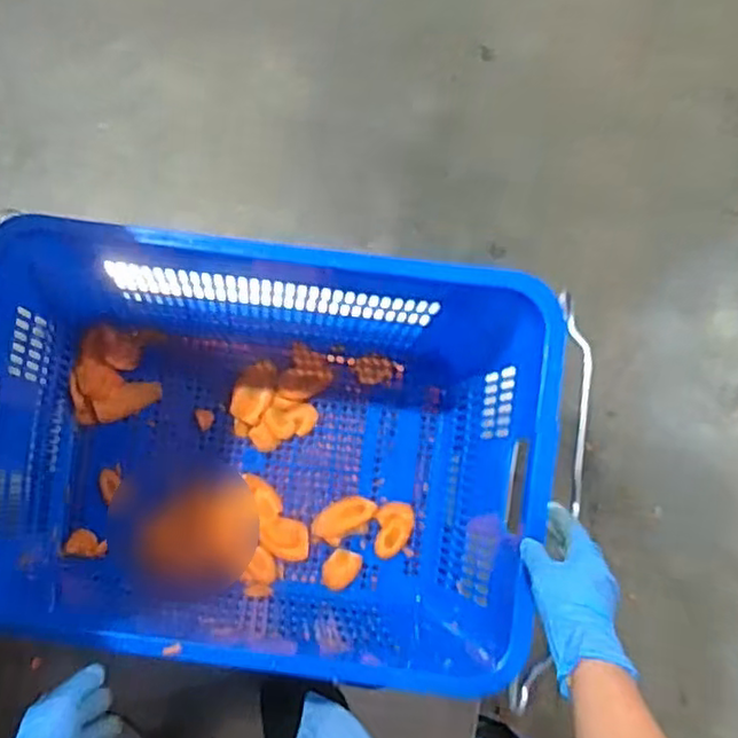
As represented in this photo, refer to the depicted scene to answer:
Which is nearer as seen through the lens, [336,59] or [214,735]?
[214,735]

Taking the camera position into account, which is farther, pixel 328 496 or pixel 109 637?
pixel 328 496

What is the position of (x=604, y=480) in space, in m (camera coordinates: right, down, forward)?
(0.641, 0.330, 2.161)

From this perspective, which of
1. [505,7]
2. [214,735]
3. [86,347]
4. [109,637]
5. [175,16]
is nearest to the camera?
[109,637]

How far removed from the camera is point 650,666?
7.138 ft

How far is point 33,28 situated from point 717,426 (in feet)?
7.68

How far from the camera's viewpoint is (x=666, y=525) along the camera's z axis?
213.7cm

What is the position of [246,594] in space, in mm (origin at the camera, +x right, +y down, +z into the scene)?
(-164, 299, 926)

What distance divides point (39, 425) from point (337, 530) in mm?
422

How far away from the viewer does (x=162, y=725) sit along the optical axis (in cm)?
131.6

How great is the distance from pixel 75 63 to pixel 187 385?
6.054 ft

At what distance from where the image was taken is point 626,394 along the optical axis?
2.17 meters

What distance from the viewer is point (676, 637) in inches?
85.12

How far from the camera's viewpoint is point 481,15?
240.3cm

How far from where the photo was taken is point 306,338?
3.336 feet

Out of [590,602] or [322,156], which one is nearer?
[590,602]

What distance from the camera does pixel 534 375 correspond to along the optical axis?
0.79m

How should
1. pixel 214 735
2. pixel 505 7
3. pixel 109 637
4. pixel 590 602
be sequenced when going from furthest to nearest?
pixel 505 7 → pixel 214 735 → pixel 109 637 → pixel 590 602

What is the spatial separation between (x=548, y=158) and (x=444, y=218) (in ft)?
1.04

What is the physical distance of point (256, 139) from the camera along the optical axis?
222.5 cm

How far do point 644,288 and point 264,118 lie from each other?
1174 mm

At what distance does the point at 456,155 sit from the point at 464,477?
1519mm

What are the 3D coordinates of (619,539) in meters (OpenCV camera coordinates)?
(0.685, 0.494, 2.152)
